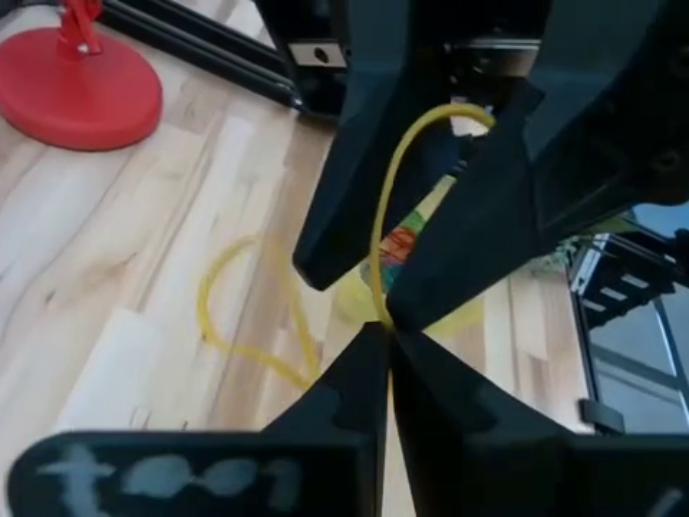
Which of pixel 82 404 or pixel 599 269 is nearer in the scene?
pixel 82 404

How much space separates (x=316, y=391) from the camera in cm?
7.2

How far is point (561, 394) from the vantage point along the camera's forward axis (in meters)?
0.51

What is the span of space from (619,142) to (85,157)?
45.1 cm

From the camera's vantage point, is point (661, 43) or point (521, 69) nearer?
point (661, 43)

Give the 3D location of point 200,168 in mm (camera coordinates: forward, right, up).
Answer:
(480, -148, 92)

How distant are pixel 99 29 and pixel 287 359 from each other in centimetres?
43.3

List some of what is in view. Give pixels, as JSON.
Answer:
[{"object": "yellow band", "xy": [383, 293]}]

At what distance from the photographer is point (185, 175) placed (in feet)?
1.54

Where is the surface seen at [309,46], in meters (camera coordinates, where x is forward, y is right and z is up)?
(0.166, -0.012, 0.075)

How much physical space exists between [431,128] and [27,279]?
35.2 cm

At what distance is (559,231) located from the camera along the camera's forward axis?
106mm

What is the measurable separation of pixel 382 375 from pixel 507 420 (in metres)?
0.02

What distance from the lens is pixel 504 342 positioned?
0.52 metres

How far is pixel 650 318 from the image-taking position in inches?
85.65

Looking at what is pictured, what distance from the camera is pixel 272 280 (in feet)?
1.45

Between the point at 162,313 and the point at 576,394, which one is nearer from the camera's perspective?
the point at 162,313

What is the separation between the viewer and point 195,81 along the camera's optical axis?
1.796ft
